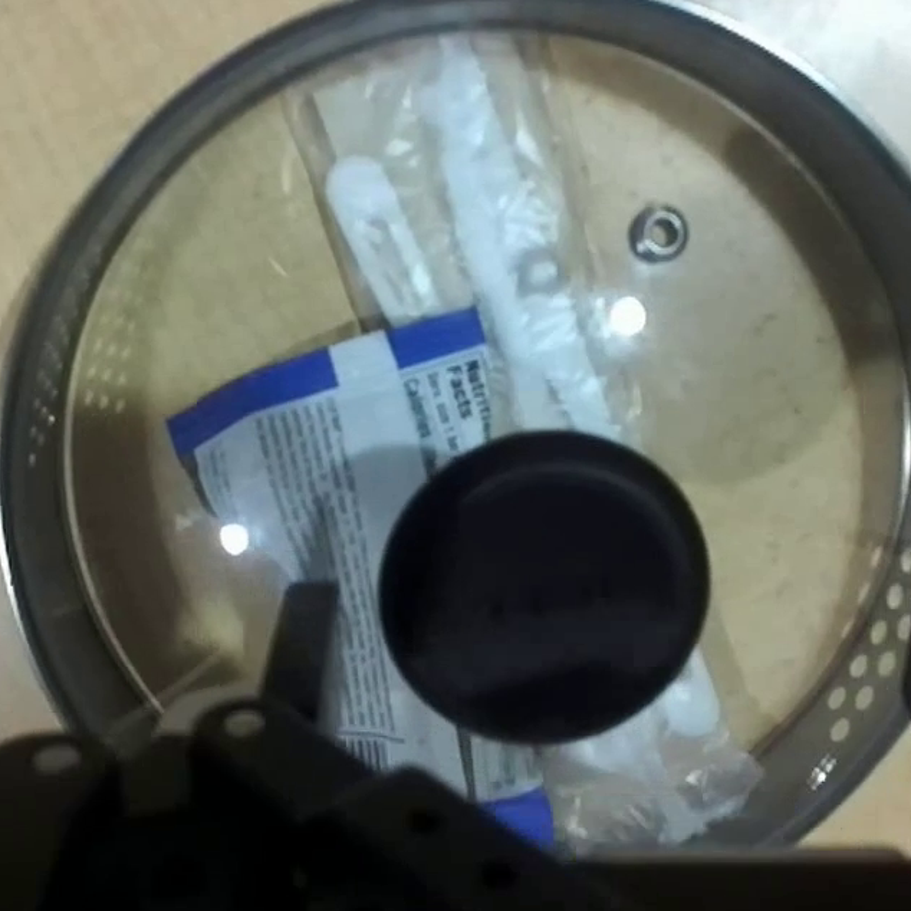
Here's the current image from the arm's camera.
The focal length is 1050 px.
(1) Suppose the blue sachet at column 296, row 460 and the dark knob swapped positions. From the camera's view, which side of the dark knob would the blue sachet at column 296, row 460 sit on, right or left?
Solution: right
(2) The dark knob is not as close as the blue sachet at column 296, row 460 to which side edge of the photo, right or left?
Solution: left
